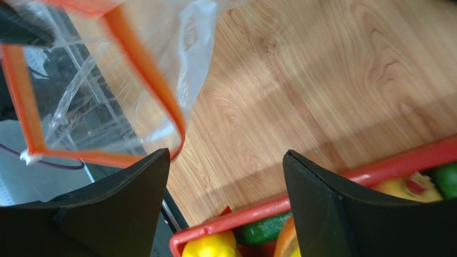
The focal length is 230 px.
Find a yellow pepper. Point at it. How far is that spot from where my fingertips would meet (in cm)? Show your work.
Where the fingertips would meet: pixel (224, 154), depth: about 14.9 cm
Yellow pepper: pixel (216, 245), depth: about 27.9 cm
Forward = object depth - fingertip depth = 27.9 - 14.9 = 13.0 cm
Right of the fingertips: about -1.0 cm
Down from the fingertips: about 12.7 cm
Total distance = sqrt(forward^2 + right^2 + down^2) = sqrt(13.0^2 + (-1.0)^2 + 12.7^2) = 18.2 cm
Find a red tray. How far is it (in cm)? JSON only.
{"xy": [433, 154], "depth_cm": 18.4}
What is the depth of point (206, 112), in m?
0.350
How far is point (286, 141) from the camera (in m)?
0.308
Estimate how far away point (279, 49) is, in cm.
29.3
